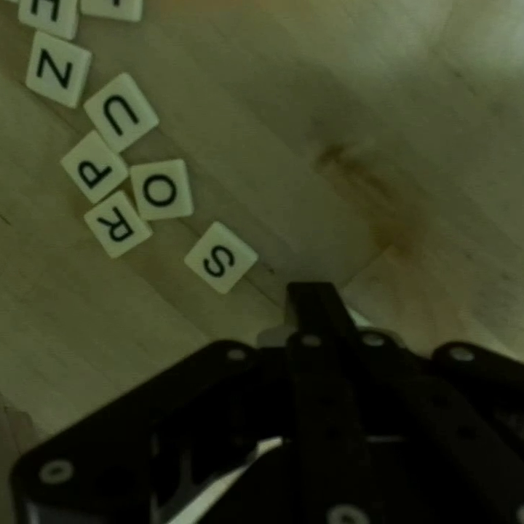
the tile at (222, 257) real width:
1.9 cm
